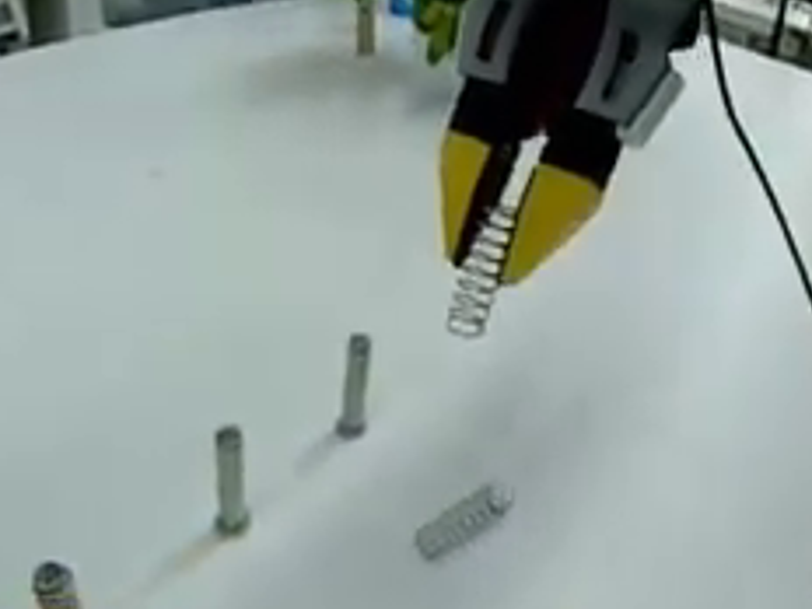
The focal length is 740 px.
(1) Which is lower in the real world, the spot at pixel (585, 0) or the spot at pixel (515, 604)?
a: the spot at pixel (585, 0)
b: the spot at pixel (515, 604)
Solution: b
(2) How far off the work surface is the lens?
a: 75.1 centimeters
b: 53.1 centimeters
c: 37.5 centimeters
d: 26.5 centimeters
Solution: d
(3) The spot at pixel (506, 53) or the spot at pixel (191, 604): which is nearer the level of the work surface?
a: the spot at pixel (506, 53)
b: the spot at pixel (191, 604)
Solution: b
